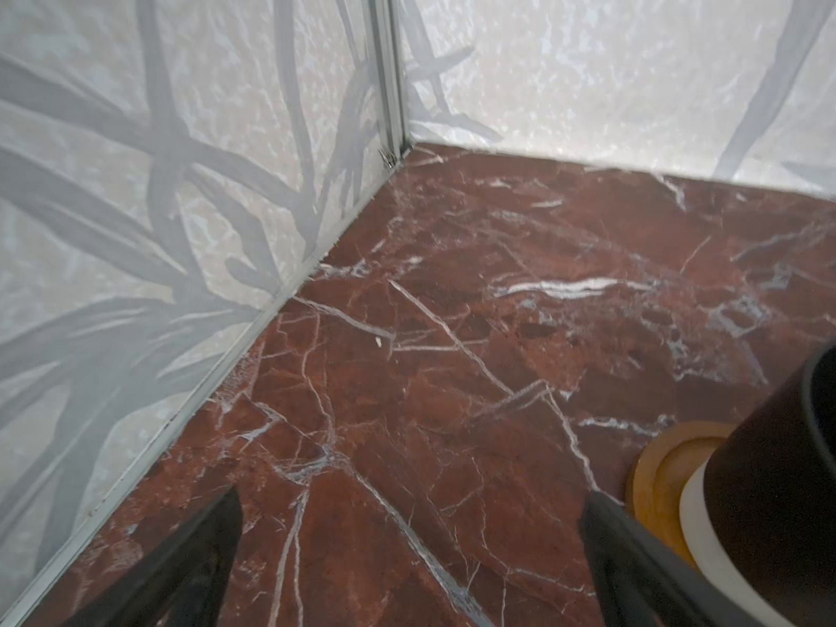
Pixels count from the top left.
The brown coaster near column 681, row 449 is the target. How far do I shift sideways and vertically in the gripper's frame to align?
15.4 centimeters to the right, then 6.6 centimeters down.
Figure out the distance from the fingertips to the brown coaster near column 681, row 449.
18.6 centimeters.
